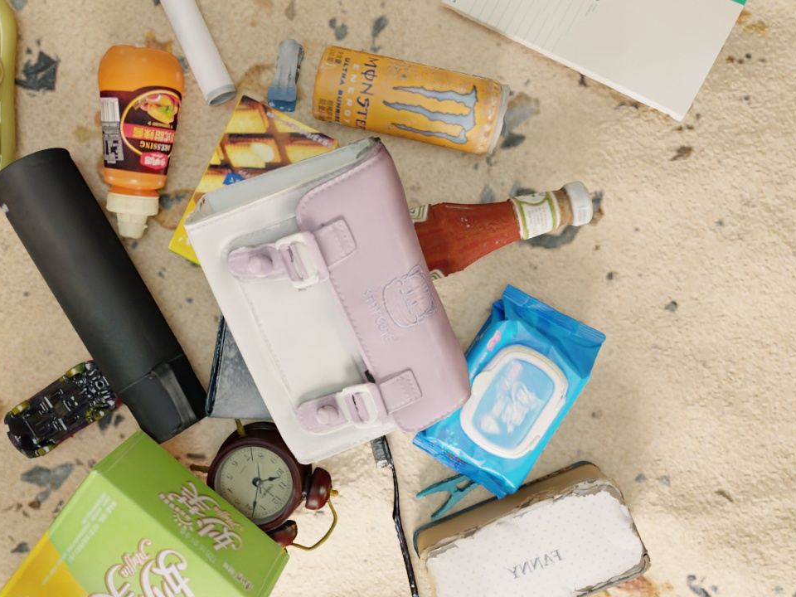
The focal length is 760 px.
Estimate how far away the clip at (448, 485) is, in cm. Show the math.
Edges: (430, 516), (478, 484)
Physical size: about 4.8 cm
Size in pixels = sqrt((478 - 430)^2 + (516 - 484)^2) = 58 px
Distance from the camera = focal length * physical size / size in pixels = 760 * 4.8 / 58 = 62.9 cm
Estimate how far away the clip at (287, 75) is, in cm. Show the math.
Edges: (291, 38), (280, 110)
Physical size: about 5.9 cm
Size in pixels = sqrt((291 - 280)^2 + (110 - 38)^2) = 73 px
Distance from the camera = focal length * physical size / size in pixels = 760 * 5.9 / 73 = 61.4 cm
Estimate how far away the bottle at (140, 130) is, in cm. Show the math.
Edges: (139, 47), (139, 238)
Physical size: about 15.3 cm
Size in pixels = 238 - 47 = 191 px
Distance from the camera = focal length * physical size / size in pixels = 760 * 15.3 / 191 = 60.9 cm
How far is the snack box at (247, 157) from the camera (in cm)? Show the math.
Edges: (277, 110), (197, 264)
Physical size: about 14.1 cm
Size in pixels = sqrt((277 - 197)^2 + (264 - 110)^2) = 174 px
Distance from the camera = focal length * physical size / size in pixels = 760 * 14.1 / 174 = 61.6 cm
